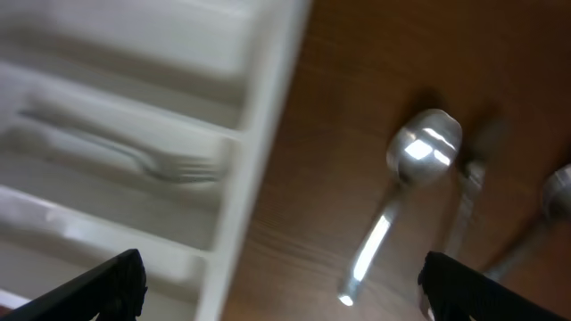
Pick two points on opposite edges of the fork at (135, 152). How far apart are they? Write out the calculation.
Actual size ≈ 20.7 cm
Endpoints: (19, 113), (215, 180)
Size in pixels = √((215 − 19)² + (180 − 113)²) = 207 px
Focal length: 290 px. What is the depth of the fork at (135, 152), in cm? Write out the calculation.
Distance = focal length × actual size ÷ size in pixels = 290 × 20.7 ÷ 207 = 29.0 cm
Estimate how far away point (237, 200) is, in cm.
22.0
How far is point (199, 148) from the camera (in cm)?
26.8
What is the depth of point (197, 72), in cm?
25.4
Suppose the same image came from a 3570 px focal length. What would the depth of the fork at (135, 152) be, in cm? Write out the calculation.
Distance = focal length × actual size ÷ size in pixels = 3570 × 20.7 ÷ 207 = 357.0 cm
